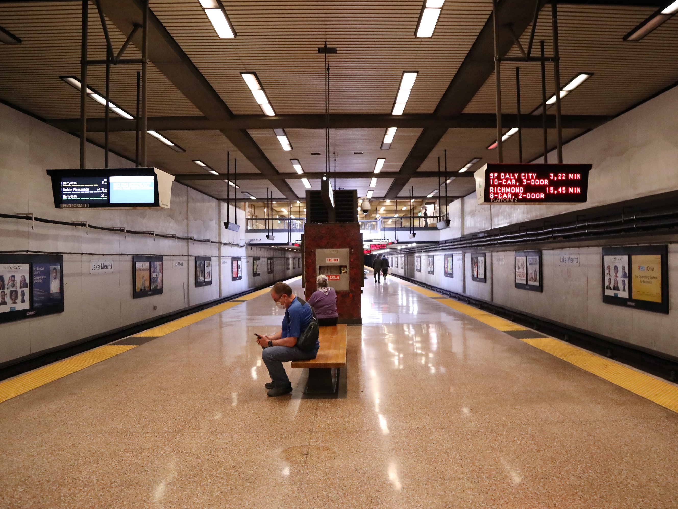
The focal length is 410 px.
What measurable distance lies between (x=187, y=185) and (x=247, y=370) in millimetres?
9813

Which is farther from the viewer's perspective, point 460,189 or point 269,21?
point 460,189

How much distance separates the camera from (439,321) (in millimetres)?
9915

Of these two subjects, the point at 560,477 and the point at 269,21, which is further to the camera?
the point at 269,21

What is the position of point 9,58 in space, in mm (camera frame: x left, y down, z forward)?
(4237, -2533, 5614)

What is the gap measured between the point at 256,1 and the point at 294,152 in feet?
19.7

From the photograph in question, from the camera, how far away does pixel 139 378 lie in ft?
18.5

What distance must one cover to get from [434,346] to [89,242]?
7204 millimetres

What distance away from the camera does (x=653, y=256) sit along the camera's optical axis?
19.5 feet

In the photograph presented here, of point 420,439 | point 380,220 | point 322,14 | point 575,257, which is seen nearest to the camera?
point 420,439

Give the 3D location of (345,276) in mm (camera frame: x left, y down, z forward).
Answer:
(-170, 513, 9342)

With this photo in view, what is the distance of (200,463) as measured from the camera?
3235mm

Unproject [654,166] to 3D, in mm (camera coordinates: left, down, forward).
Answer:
(-5037, -1404, 6071)

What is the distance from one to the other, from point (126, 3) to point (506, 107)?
6.05 m

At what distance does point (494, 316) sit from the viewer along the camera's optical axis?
1059 cm

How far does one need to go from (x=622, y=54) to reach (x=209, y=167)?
395 inches

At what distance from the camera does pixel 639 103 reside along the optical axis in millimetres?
6539

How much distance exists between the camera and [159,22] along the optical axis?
4.92 m

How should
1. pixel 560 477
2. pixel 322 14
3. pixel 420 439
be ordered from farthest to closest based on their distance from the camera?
pixel 322 14, pixel 420 439, pixel 560 477

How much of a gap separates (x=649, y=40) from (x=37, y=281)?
970cm

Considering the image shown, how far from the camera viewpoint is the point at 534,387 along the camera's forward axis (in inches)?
187

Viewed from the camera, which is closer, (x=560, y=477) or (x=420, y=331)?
(x=560, y=477)

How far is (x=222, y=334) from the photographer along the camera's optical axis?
8.70 metres
